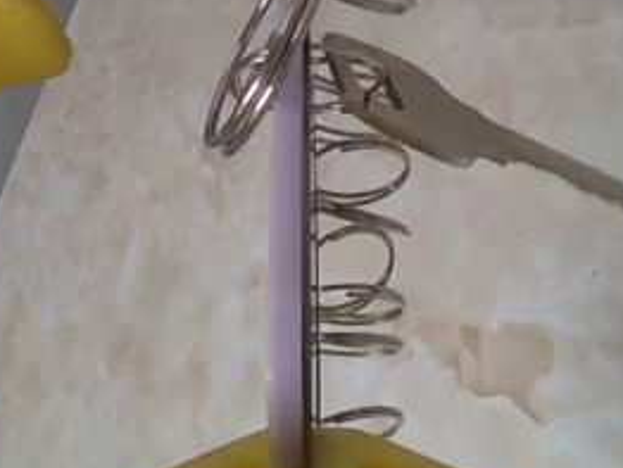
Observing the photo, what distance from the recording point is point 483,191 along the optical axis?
327mm

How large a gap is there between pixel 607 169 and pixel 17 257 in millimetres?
468

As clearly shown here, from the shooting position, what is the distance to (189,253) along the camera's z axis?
0.472 m

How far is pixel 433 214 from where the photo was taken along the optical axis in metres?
0.344

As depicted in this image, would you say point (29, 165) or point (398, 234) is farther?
point (29, 165)

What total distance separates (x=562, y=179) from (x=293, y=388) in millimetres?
244

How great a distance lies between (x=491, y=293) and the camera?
0.314m

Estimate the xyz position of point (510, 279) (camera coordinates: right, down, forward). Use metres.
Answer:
(0.065, 0.014, 0.309)

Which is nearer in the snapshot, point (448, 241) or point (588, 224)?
point (588, 224)

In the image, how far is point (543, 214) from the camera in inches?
11.99

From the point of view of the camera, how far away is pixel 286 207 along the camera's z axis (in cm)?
7.3

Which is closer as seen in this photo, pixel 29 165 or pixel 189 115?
pixel 189 115

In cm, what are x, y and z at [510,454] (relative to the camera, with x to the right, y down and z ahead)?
(6.0, 6.6, 29.2)

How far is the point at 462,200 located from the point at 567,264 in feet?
0.174

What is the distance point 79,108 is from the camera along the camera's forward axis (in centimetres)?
64.0

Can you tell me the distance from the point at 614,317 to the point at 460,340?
0.059 m

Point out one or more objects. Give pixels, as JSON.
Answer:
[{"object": "small dark metal key", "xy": [474, 127]}]

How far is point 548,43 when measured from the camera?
32.1 cm
